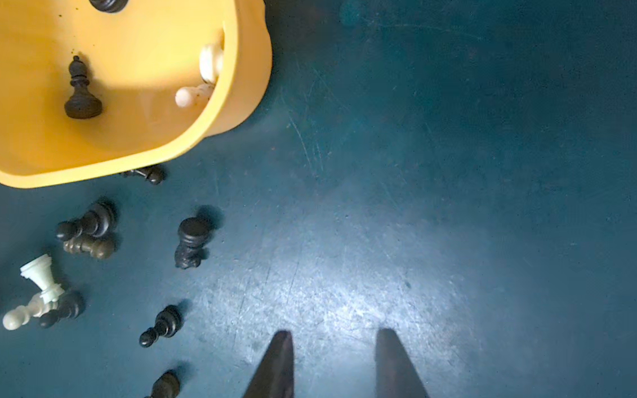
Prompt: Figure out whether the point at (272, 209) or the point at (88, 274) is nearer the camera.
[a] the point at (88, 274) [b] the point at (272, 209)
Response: [b] the point at (272, 209)

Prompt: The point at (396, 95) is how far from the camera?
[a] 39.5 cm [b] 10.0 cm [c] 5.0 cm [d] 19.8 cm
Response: [d] 19.8 cm

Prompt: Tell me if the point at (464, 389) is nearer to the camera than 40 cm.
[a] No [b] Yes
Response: [b] Yes

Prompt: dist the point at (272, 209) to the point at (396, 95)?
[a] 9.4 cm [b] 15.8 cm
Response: [a] 9.4 cm

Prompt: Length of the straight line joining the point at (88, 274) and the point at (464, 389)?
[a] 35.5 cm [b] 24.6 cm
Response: [b] 24.6 cm

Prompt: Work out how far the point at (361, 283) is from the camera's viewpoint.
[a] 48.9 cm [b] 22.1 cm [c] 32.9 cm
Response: [b] 22.1 cm

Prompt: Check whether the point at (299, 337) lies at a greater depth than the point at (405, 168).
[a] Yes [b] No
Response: [a] Yes

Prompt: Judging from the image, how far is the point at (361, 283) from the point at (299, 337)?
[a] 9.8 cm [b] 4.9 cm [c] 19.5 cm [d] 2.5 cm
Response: [b] 4.9 cm

